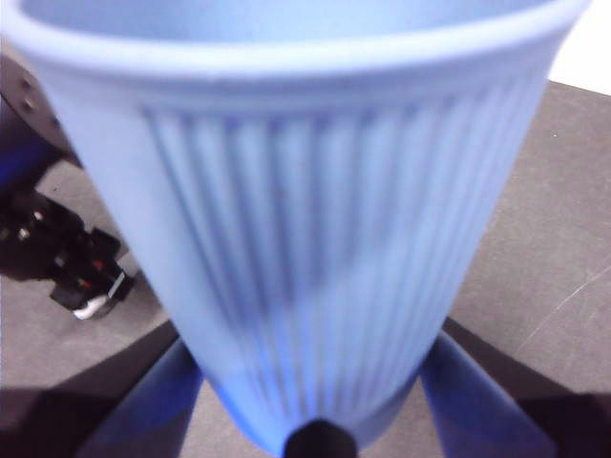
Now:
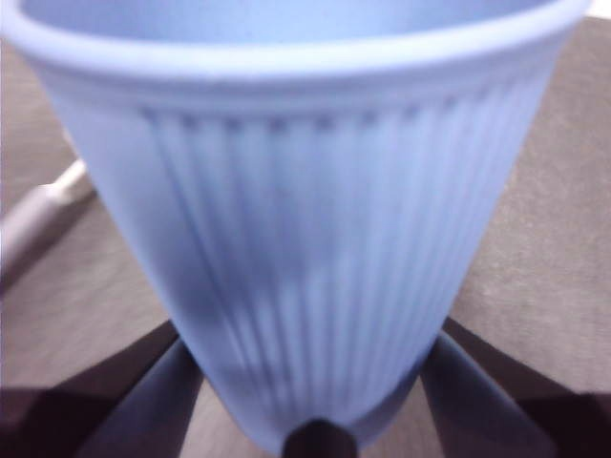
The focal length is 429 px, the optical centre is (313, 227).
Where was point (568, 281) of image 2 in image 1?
[509, 298]
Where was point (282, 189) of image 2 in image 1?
moved
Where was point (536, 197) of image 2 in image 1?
[506, 240]
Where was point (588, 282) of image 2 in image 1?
[522, 302]
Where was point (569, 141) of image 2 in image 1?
[547, 203]
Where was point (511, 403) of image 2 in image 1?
on the gripper
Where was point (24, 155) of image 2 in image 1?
hidden
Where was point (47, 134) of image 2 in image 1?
hidden
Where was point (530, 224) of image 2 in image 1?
[495, 259]
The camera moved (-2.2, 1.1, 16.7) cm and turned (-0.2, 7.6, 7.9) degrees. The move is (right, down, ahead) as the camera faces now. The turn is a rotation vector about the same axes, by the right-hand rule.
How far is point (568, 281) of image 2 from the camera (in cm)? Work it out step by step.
Same point in image 1: (509, 298)
Lens distortion: small
Corrected for the turn = (509, 298) rotated by (0.2, -7.6, -7.9) degrees = (451, 271)
Disparity in x = 451 - 568 = -117 px
Pixels from centre = 451 - 313 = 138 px
Depth = (focal length × move right - pixels from centre × move ahead) / disparity = (429 × (-2.2) - 138 × 16.7) / (-117) = (-943.8 - 2304.6) / (-117) = -3248.4 / (-117) = 27.8 cm
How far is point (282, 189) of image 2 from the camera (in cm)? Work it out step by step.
Same point in image 1: it moved, so can't triangulate
Estimated depth ≈ 5.2 cm
